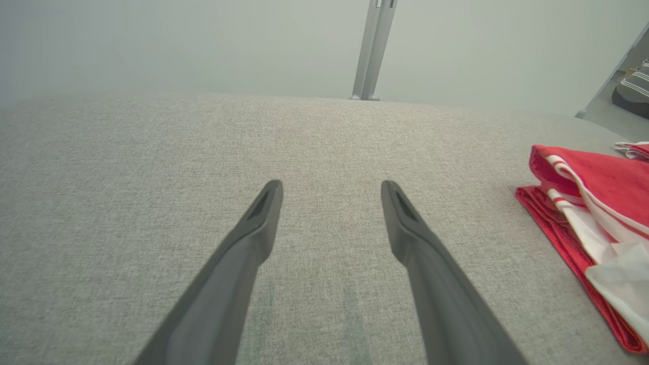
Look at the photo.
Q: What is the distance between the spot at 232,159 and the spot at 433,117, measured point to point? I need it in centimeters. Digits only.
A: 25.0
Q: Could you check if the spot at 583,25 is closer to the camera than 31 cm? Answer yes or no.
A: no
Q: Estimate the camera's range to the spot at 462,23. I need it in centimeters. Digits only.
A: 62.5
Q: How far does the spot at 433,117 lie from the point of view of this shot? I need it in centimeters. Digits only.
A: 31.8
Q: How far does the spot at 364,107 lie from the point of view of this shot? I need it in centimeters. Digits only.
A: 31.3
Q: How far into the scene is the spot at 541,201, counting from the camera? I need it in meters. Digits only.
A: 0.207
